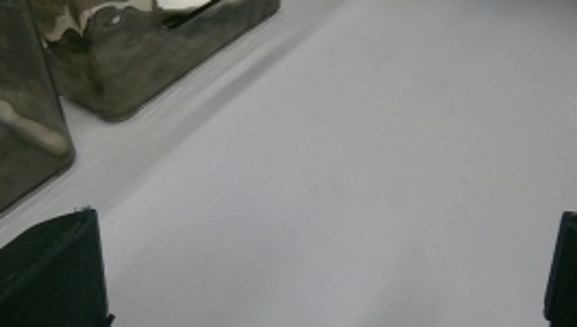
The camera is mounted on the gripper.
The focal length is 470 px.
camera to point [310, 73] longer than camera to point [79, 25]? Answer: yes
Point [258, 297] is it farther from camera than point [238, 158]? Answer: no
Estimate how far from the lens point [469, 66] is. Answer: 28.5 centimeters
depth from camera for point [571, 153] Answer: 23.5 centimeters
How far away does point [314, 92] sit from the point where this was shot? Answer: 25.4 centimeters
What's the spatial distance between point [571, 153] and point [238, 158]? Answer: 16.4 centimeters
